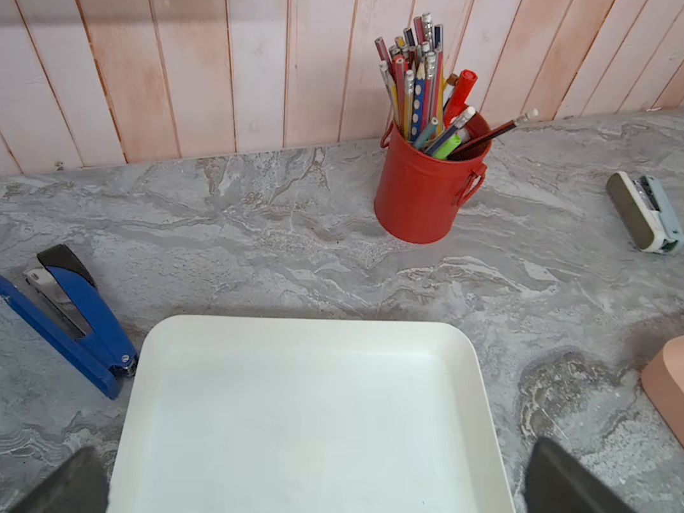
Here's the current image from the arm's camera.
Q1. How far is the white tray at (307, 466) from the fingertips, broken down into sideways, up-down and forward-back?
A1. left 0.6 cm, down 21.3 cm and forward 14.5 cm

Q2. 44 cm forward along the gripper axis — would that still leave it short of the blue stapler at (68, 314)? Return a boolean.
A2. false

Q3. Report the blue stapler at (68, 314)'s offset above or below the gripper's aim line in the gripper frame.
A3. down 14.4 cm

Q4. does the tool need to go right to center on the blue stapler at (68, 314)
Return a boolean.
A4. false

